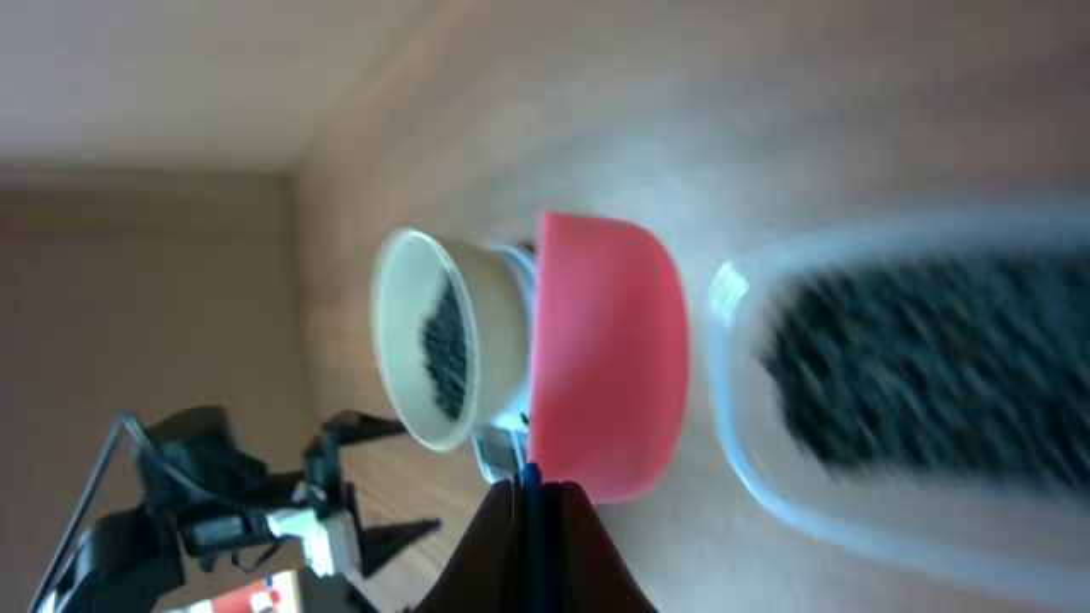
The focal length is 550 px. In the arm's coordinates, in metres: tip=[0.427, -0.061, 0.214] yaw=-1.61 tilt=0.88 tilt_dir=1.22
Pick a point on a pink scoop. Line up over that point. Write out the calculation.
Pink scoop: pixel (600, 332)
Going straight down, the gripper lands at: (908, 336)
Gap right in the picture: about -0.017 m
Gap up in the picture: about 0.022 m
Picture right, in the arm's axes = (cos(yaw), sin(yaw)) = (cos(-1.61), sin(-1.61)) = (-0.039, -0.999)
Picture up, in the arm's axes = (-sin(yaw), cos(yaw)) = (0.999, -0.039)
Move = gap right * picture right + gap up * picture up = -0.017 * (-0.039, -0.999) + 0.022 * (0.999, -0.039) = (0.023, 0.016) m
New position = tip + move = (0.427, -0.061) + (0.023, 0.016) = (0.450, -0.045) m
Length of the move = sqrt(0.023^2 + 0.016^2) = 0.028 m
Lined up before moving (within 0.02 m)? 0.028 >= 0.02, so no
